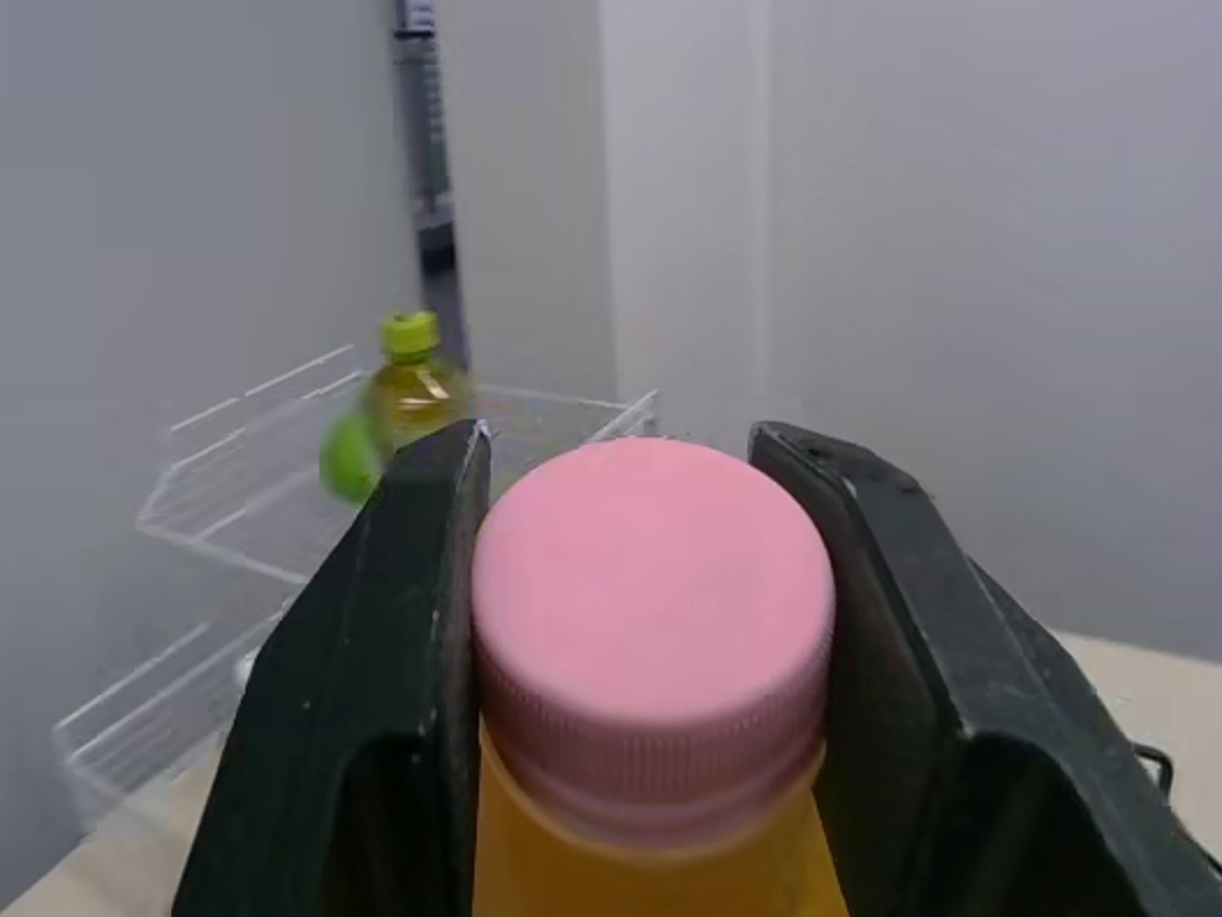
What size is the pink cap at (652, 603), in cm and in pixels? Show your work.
Actual size ≈ 3.6 cm
Edge pixels: (652, 438), (652, 844)
Size in pixels = 844 − 438 = 406 px
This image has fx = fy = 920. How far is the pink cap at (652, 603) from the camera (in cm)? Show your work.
Depth = focal length × actual size / size in pixels = 920 × 3.6 / 406 = 8.2 cm
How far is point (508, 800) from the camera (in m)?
0.077
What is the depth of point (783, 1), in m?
0.871
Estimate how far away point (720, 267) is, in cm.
92.2
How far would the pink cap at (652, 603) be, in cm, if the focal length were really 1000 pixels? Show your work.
Depth = focal length × actual size / size in pixels = 1000 × 3.6 / 406 = 8.9 cm
